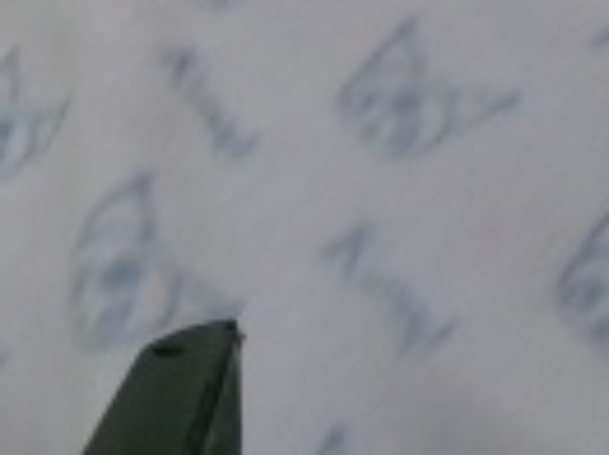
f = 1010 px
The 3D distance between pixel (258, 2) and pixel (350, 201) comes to 5.4 cm.
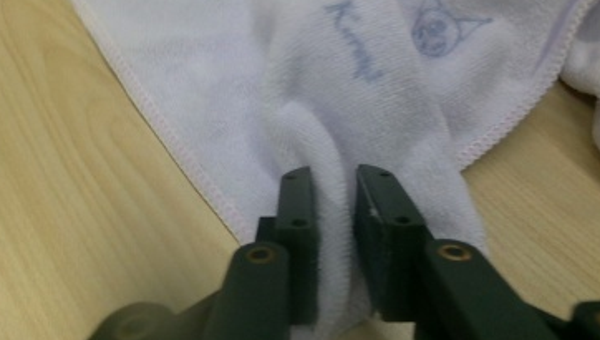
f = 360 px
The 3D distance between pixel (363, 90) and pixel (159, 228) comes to 7.7 cm.
